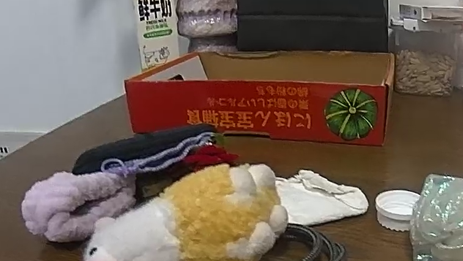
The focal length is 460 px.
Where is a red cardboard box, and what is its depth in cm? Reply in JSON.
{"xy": [329, 97], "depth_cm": 49.2}
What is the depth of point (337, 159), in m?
0.476
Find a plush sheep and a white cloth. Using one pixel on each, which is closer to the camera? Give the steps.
Plush sheep: at (220, 216), depth ≈ 23.3 cm
White cloth: at (312, 200), depth ≈ 37.0 cm
Comparison: 23.3 < 37.0
Closer: plush sheep
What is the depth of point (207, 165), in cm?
38.3
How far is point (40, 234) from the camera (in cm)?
32.6
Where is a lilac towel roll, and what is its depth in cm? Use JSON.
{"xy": [64, 208], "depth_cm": 31.6}
